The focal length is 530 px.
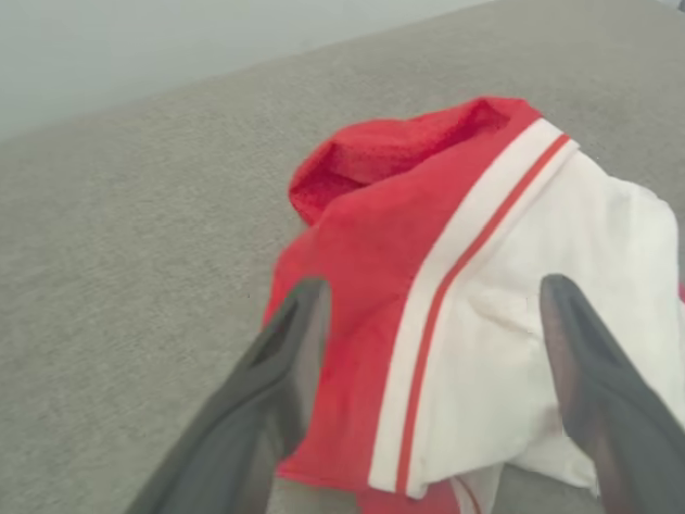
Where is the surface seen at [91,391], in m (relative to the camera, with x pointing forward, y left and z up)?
(0.244, 0.103, -0.056)

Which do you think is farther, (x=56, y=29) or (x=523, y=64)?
(x=56, y=29)

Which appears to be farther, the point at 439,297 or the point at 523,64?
the point at 523,64

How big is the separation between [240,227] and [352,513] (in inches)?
6.38

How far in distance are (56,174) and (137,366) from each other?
0.164 m

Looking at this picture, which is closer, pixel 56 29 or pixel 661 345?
pixel 661 345

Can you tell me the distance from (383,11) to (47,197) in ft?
1.623

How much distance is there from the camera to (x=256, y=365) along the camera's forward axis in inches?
3.41

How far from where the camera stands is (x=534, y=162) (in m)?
0.185

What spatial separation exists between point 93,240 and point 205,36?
1.231 feet

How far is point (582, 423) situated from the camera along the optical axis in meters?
0.076

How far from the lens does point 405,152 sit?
222 mm

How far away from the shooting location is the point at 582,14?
0.502m

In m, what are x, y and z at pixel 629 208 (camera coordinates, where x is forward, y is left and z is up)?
(0.183, -0.107, 0.019)

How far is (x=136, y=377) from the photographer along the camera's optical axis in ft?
0.811

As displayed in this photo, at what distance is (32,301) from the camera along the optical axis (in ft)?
0.922

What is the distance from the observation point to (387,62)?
43.7cm
